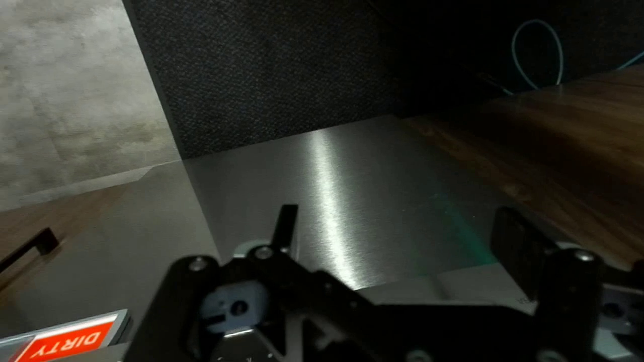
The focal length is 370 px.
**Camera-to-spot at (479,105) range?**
901 millimeters

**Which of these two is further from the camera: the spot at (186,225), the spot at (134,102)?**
the spot at (134,102)

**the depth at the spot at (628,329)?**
113 millimeters

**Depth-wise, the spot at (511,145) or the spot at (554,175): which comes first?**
the spot at (554,175)

